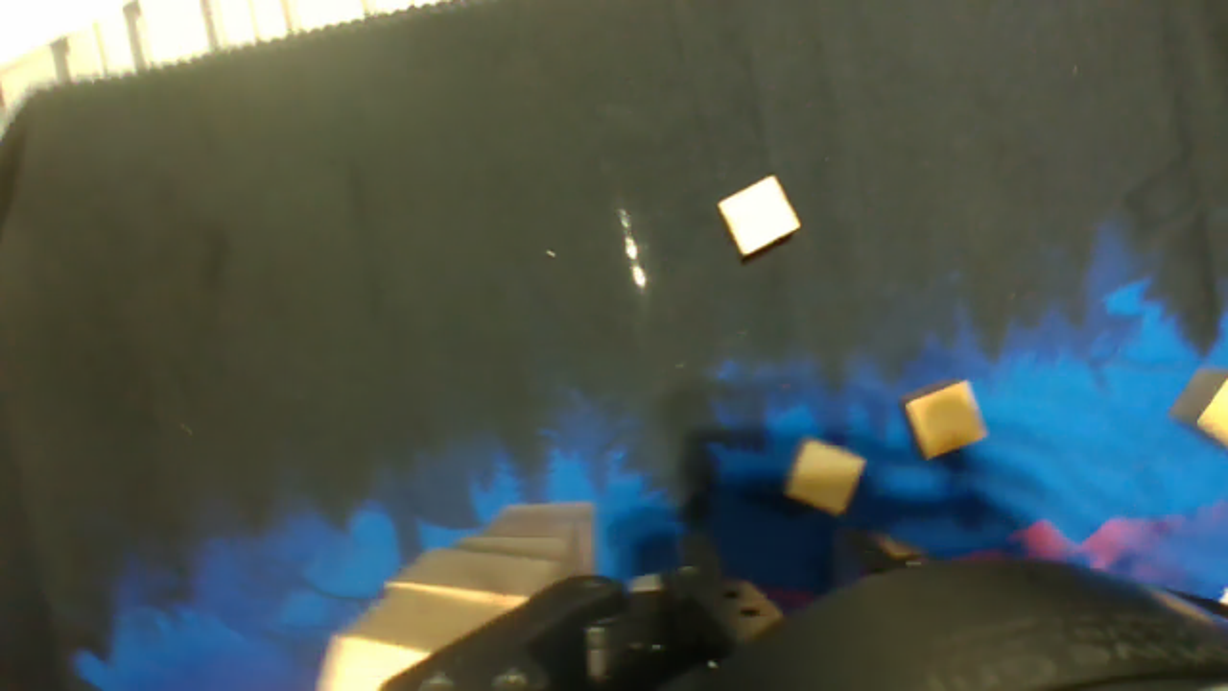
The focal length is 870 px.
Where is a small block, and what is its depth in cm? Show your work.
Pixel: (756, 212)
Endpoints: (729, 230), (788, 201)
Apparent size = sqrt((788 - 729)^2 + (230 - 201)^2) = 66 px
Physical size ≈ 3.3 cm
Distance = focal length * physical size / apparent size = 870 * 3.3 / 66 = 43.5 cm
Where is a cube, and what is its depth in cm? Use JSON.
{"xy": [1200, 409], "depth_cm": 43.8}
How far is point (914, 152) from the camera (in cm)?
46.4
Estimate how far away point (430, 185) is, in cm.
47.9
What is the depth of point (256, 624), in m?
0.491
